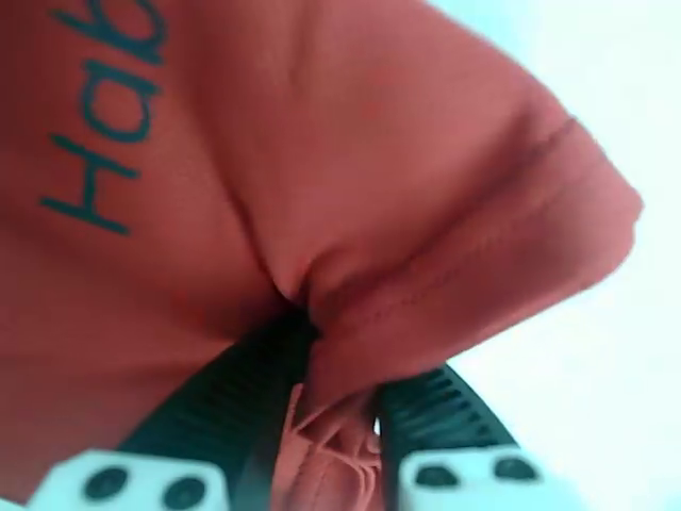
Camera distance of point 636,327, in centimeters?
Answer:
11.7 centimeters
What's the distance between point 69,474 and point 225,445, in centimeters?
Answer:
2.4 centimeters
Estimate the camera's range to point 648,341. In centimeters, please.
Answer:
11.9 centimeters
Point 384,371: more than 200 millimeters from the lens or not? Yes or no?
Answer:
no
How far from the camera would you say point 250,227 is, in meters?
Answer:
0.104 meters
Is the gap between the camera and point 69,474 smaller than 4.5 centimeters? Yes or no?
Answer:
no
